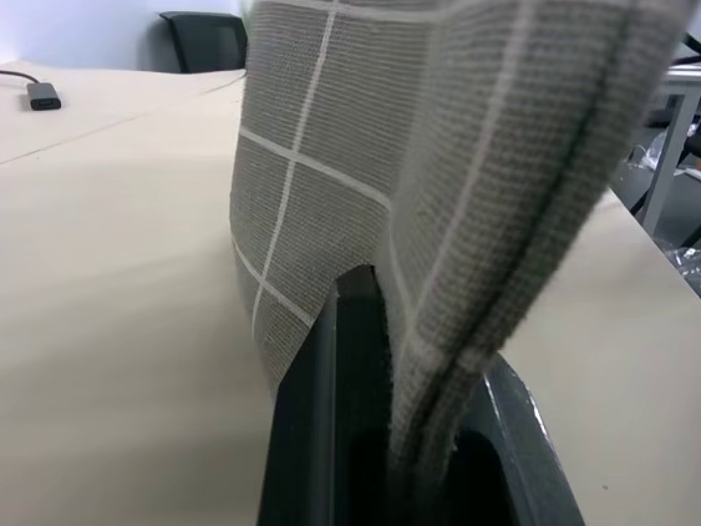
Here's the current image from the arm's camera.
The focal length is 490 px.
what is distance of pixel (265, 291) to the camera
Answer in mm.

About 120 mm.

How far does the camera sit from pixel (150, 313) in mm?

About 187 mm.

Estimate the real-world distance between pixel (309, 45) and pixel (265, 291). Answer in mm.

About 57 mm.

Between pixel (339, 117) and pixel (150, 313), how far is it in mm?

About 125 mm.

How far off is pixel (387, 176) from whoever took this picture in mm?

About 89 mm.

